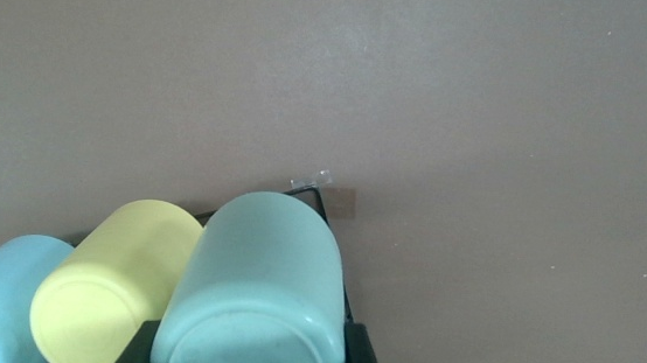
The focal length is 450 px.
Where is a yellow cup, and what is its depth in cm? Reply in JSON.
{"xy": [116, 283], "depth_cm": 19.1}
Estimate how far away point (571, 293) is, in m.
0.344
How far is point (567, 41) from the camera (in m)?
0.323
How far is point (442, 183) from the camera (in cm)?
33.9
